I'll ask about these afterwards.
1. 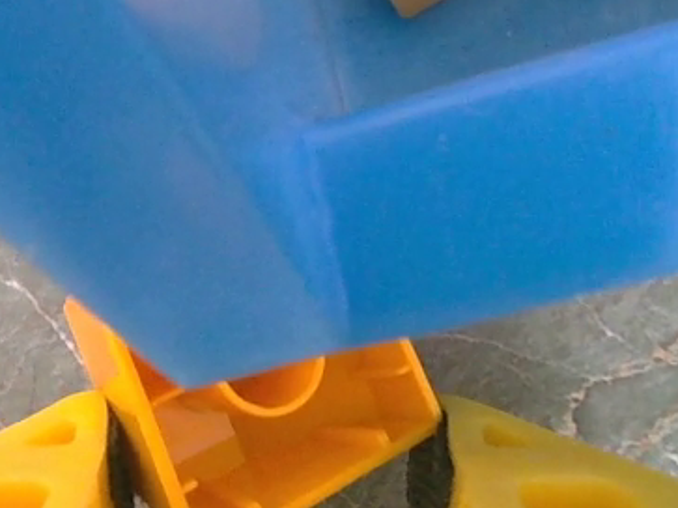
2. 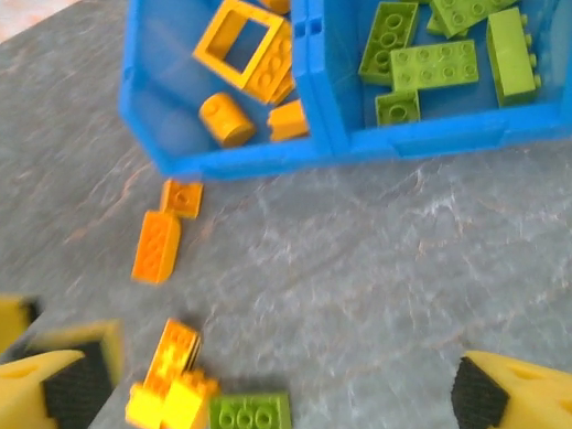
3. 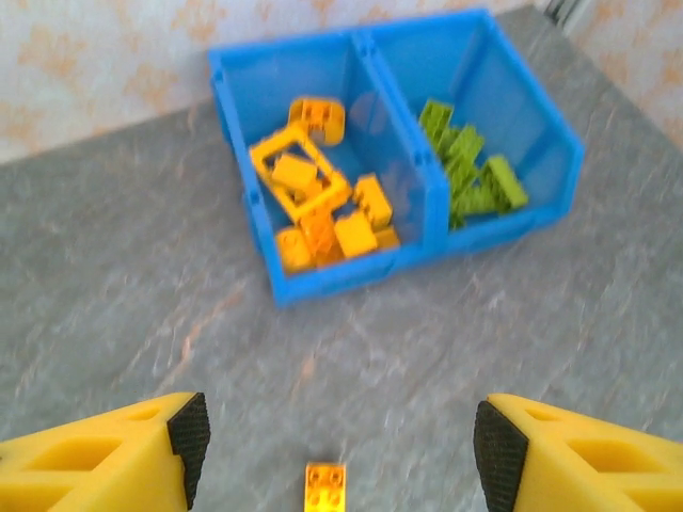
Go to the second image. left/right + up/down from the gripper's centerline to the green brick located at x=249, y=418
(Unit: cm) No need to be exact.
Left 2 cm / down 23 cm
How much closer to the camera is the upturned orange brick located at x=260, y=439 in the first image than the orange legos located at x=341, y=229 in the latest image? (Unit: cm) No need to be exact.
31 cm
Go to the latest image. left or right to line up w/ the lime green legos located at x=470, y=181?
Right
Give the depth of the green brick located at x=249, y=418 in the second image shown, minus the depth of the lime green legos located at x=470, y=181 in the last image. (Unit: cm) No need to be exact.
-11 cm
